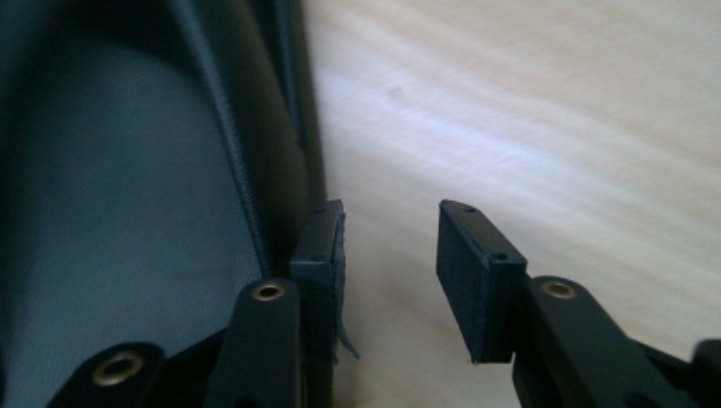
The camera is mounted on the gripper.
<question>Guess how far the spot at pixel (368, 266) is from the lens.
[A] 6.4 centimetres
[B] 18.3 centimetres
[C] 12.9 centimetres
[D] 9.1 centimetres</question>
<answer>[C] 12.9 centimetres</answer>
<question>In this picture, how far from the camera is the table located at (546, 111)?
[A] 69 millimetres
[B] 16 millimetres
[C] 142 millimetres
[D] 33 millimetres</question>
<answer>[C] 142 millimetres</answer>
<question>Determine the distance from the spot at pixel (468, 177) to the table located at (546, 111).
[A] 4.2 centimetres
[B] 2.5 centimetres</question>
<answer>[A] 4.2 centimetres</answer>
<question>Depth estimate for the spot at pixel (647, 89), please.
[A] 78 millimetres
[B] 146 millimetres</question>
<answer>[B] 146 millimetres</answer>
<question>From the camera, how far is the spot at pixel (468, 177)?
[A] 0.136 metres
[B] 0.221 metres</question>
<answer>[A] 0.136 metres</answer>
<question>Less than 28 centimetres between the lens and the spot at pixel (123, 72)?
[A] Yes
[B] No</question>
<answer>[A] Yes</answer>
